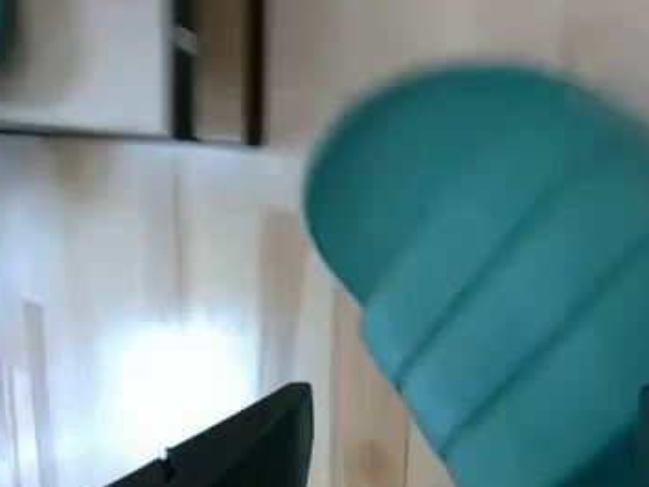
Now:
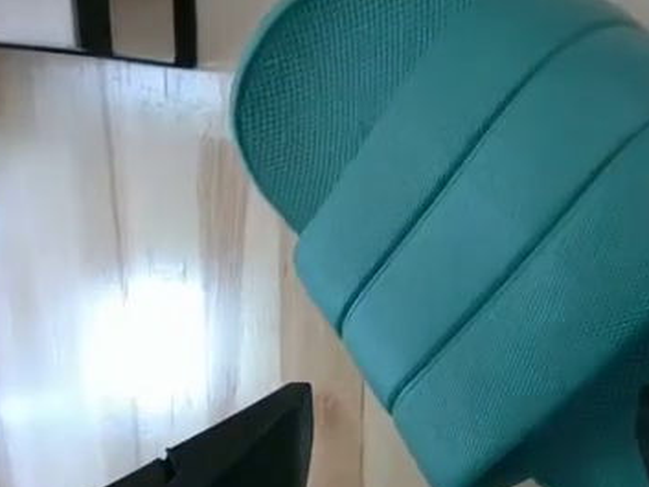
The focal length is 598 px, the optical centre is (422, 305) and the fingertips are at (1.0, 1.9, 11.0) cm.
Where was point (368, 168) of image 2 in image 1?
[421, 251]
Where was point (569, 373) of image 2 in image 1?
[600, 430]
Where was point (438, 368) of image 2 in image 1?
[487, 421]
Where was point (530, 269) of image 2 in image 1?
[565, 341]
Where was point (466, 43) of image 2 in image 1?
[509, 152]
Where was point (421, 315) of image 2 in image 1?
[470, 376]
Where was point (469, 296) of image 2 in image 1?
[512, 363]
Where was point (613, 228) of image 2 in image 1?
[634, 311]
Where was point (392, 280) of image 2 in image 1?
[444, 346]
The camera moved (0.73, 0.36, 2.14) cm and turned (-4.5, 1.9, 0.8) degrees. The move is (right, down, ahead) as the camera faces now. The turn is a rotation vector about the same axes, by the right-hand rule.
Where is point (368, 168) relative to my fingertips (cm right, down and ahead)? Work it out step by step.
In image 1: (421, 251)
Lens distortion: small
Corrected for the turn = (421, 251) rotated by (4.5, -1.9, -0.8) degrees = (400, 203)
Parallax in y = 203 - 168 = 35 px
Pixels from centre = 203 - 305 = -102 px
Depth = (focal length * move down - pixels from centre * move ahead) / parallax = (598 * 0.36 - (-102) * 2.14) / 35 = (215.28 - (-218.28)) / 35 = 433.56 / 35 = 12.4 cm
Right of the camera = (x - centre x) * depth / focal length = (368 - 422) * 12.4 / 598 = -1.1 cm
Down from the camera = (y - centre y) * depth / focal length = (168 - 305) * 12.4 / 598 = -2.8 cm
From the fingertips = (right, down, depth) - fingertips = (-1.1, -2.8, 12.4) - (1.0, 1.9, 11.0) = (-2.1, -4.7, 1.4) cm
Would closing now pinch that exact spot? no
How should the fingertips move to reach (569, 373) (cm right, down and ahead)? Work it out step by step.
In image 1: (600, 430)
Lens distortion: small
Corrected for the turn = (600, 430) rotated by (4.5, -1.9, -0.8) degrees = (578, 378)
Parallax in x = 578 - 569 = 9 px, too small to triangulate
Depth by eye ~ 10.7 cm
Right of the camera = (x - centre x) * depth / focal length = (569 - 422) * 10.7 / 598 = 2.6 cm
Down from the camera = (y - centre y) * depth / focal length = (373 - 305) * 10.7 / 598 = 1.2 cm
From the fingertips = (right, down, depth) - fingertips = (2.6, 1.2, 10.7) - (1.0, 1.9, 11.0) = (1.6, -0.7, -0.3) cm
Would closing now pinch that exact spot? yes
